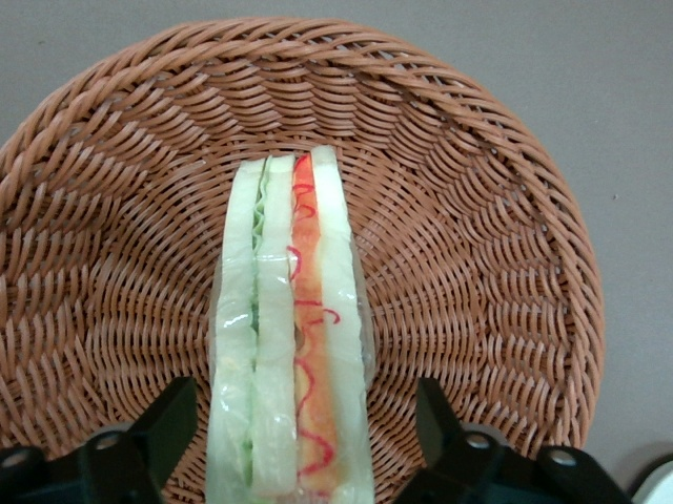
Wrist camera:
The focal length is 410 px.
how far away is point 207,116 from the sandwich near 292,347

12.1 centimetres.

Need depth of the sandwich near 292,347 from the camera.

13.0 centimetres.

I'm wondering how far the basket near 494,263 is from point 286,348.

13.1 centimetres.

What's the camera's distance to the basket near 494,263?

21.3 centimetres.

